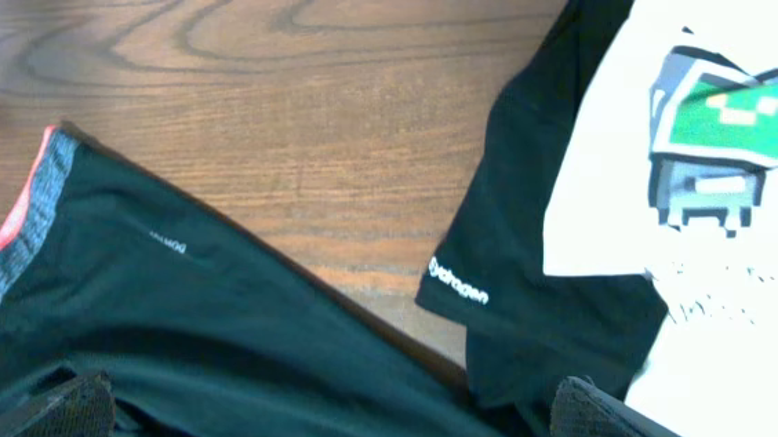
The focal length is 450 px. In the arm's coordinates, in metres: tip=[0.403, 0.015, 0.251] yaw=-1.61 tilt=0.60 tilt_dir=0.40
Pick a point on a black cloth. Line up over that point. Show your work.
Black cloth: at (559, 328)
Where the gripper would land: (429, 328)
Error right in the image ~ 0.088 m
Error up in the image ~ 0.003 m
Image right, in the arm's axes = (cos(yaw), sin(yaw)) = (cos(-1.61), sin(-1.61)) = (-0.039, -0.999)
Image up, in the arm's axes = (-sin(yaw), cos(yaw)) = (0.999, -0.039)
Move = error right * image right + error up * image up = 0.088 * (-0.039, -0.999) + 0.003 * (0.999, -0.039) = (0.000, -0.088) m
Goal = tip + move = (0.403, 0.015) + (0.000, -0.088) = (0.403, -0.073) m
Length of the move = sqrt(0.000**2 + (-0.088)**2) = 0.088 m
Lined up before the move (within 0.02 m)? 0.088 >= 0.02, so no
